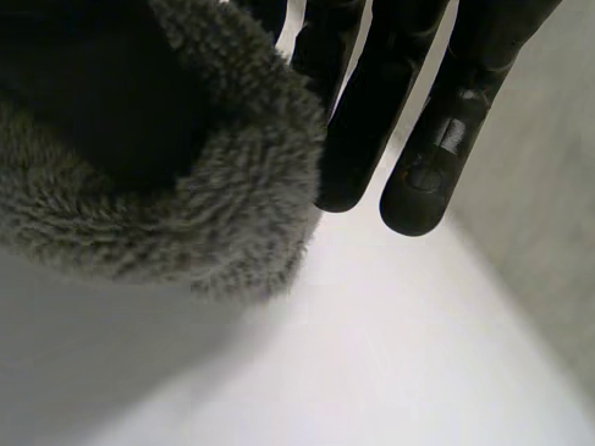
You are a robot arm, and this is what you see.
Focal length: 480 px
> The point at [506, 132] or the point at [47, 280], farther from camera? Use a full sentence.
Of the pair the point at [506, 132] and the point at [47, 280], the one farther out is the point at [506, 132].
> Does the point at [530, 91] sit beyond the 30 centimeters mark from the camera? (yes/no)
Yes
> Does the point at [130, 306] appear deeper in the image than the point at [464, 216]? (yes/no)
No
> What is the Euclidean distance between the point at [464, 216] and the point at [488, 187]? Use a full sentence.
The estimated distance from the point at [488, 187] to the point at [464, 216] is 4.6 centimeters.
